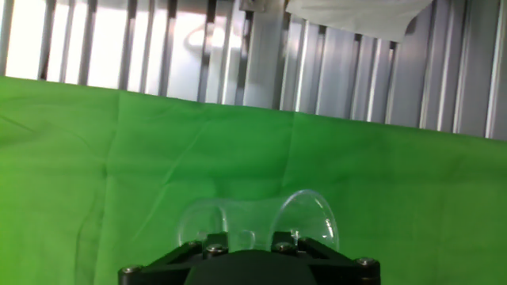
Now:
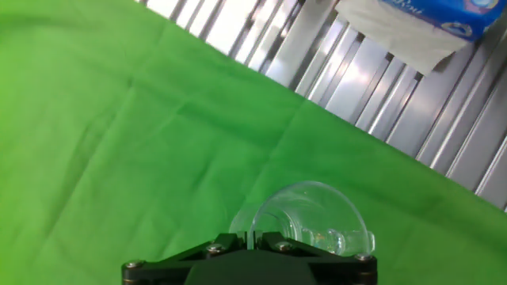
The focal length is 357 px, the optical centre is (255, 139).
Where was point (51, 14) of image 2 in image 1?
out of view
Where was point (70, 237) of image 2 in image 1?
out of view
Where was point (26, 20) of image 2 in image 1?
out of view
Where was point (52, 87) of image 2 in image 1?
out of view
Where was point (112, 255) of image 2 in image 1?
out of view
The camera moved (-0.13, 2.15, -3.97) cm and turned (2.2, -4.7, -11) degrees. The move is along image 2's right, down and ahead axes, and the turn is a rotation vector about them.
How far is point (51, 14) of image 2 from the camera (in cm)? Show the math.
In image 1: out of view, so can't triangulate
Depth by eye ≈ 41.0 cm
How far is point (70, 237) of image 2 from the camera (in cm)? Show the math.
In image 1: out of view, so can't triangulate
Depth by eye ≈ 41.0 cm
